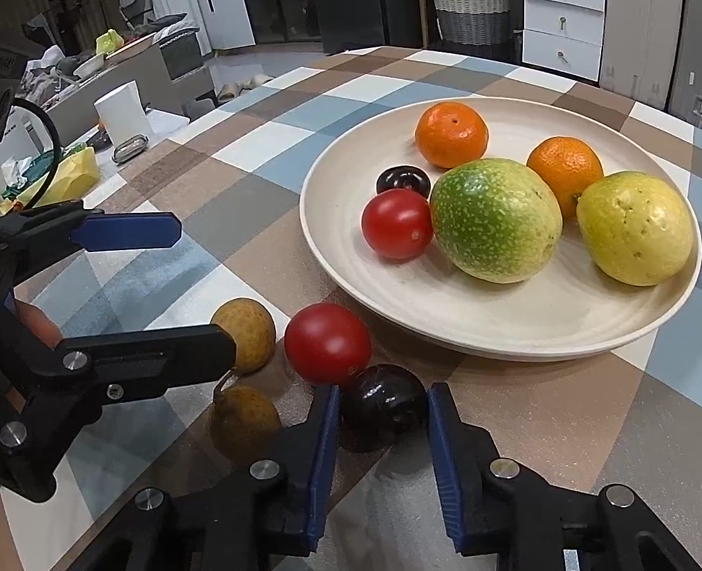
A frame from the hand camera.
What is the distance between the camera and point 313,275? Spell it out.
Two hundred millimetres
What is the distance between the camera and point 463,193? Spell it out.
One hundred forty-four millimetres
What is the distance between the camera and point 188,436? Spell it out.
One hundred fifty millimetres
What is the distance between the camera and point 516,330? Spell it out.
One hundred fifty-two millimetres
